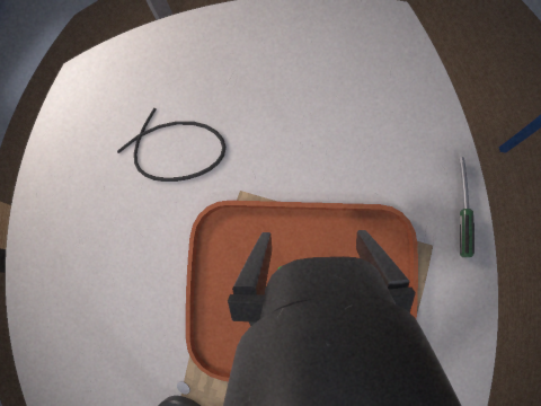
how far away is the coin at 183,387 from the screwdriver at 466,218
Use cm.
45.6

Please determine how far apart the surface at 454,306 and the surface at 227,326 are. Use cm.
30.4

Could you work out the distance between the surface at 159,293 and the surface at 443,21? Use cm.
283.4

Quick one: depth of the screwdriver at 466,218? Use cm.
25.2

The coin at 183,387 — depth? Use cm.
26.6

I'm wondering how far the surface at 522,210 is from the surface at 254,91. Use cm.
177.5

